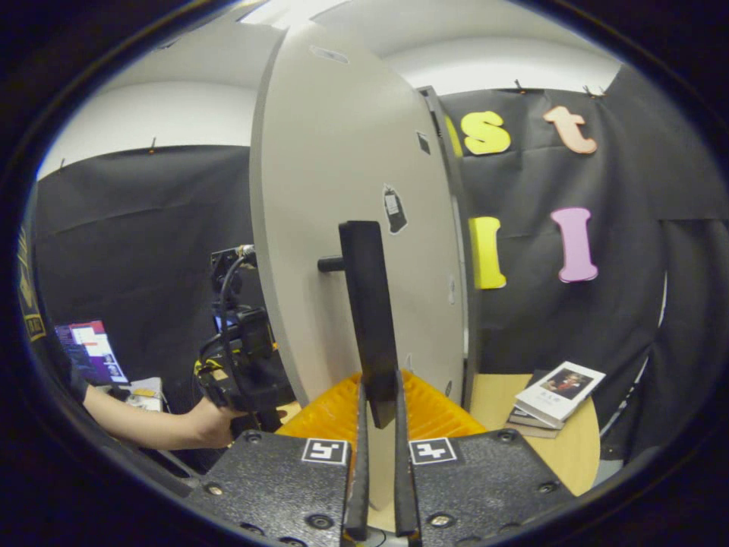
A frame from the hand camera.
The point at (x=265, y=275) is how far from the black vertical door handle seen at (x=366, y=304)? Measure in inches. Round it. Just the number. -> 2
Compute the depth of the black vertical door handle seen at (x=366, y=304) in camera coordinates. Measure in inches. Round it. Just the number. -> 5
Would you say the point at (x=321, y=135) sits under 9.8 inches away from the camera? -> Yes
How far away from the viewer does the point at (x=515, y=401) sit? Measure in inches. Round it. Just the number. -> 22
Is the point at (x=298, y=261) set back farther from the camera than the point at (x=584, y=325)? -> No
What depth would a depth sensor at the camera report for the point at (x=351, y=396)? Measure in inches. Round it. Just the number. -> 4
